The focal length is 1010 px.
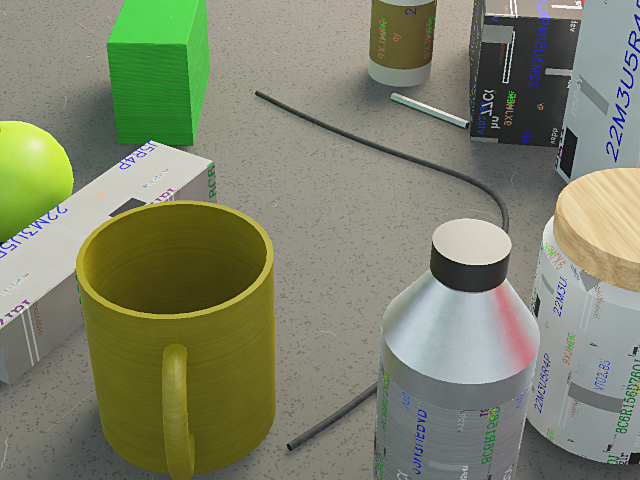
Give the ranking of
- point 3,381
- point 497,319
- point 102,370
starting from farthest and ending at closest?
point 3,381, point 102,370, point 497,319

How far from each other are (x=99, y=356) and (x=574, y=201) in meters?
0.22

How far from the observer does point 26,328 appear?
518 mm

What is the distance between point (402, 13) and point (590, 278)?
15.00 inches

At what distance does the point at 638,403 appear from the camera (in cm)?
45.2

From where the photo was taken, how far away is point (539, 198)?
66.9 cm

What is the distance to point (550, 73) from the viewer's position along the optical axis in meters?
0.69

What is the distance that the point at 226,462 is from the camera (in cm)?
47.8

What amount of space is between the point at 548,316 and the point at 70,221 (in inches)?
10.87

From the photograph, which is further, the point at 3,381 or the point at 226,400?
the point at 3,381

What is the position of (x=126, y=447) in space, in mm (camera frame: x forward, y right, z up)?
(475, -91, -98)

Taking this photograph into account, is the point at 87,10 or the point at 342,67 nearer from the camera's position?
the point at 342,67

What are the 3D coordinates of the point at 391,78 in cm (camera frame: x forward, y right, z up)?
(79.3, 5.6, 12.7)

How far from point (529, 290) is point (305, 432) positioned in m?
0.17

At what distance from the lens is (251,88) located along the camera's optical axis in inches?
31.09

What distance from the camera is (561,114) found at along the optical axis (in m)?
0.71

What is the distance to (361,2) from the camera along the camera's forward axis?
92.9 centimetres
